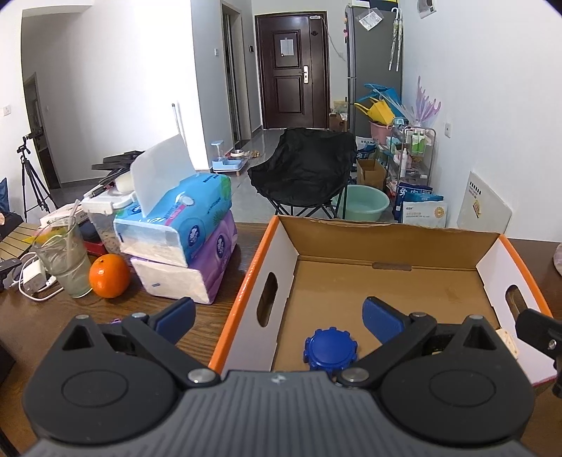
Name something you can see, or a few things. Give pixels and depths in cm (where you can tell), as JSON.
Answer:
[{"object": "glass", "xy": [63, 257]}, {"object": "cardboard box", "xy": [386, 243], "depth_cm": 33.2}]

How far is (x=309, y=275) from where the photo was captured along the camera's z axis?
13.66 inches

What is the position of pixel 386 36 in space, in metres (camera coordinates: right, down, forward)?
(1.093, -2.019, 1.952)

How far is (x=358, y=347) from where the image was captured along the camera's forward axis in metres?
0.254

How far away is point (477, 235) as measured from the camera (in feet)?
0.955

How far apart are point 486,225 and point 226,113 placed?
2986mm

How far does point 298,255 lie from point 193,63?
249.3 cm

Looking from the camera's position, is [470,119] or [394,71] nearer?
[470,119]

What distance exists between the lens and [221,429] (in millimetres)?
41

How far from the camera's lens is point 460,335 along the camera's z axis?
0.069 m

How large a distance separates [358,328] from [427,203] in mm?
1434

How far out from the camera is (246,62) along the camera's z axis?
3378mm

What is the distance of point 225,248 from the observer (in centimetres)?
36.2

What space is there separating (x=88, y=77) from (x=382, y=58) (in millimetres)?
3387

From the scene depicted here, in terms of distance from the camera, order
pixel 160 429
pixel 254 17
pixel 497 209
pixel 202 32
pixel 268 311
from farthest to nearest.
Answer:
pixel 254 17 > pixel 202 32 > pixel 497 209 > pixel 268 311 > pixel 160 429

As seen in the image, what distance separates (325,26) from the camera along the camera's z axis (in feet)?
10.691

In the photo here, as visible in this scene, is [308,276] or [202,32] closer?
[308,276]

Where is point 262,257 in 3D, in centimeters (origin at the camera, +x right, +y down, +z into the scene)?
(-1.8, 2.5, 27.9)
